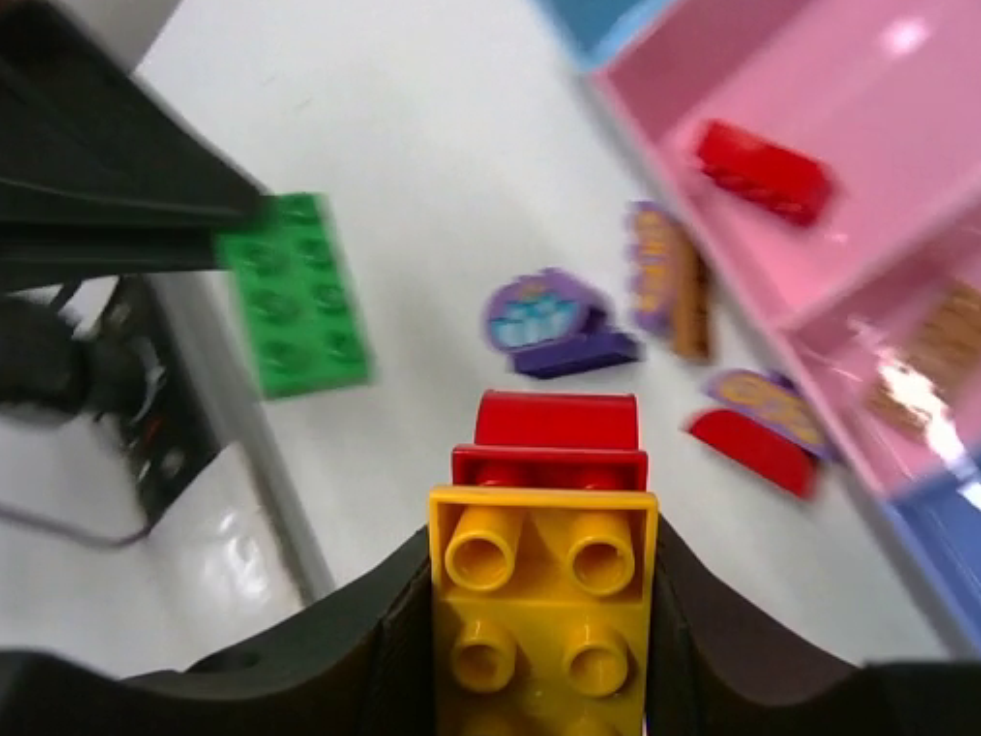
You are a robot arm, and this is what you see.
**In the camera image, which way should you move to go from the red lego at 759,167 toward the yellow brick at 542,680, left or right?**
left

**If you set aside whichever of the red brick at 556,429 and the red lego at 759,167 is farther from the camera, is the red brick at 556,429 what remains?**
yes

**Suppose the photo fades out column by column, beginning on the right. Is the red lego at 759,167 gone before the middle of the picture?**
yes

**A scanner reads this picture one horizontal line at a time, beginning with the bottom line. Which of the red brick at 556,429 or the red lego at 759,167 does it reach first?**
the red brick

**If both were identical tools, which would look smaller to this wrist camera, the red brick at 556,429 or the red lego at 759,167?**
the red lego

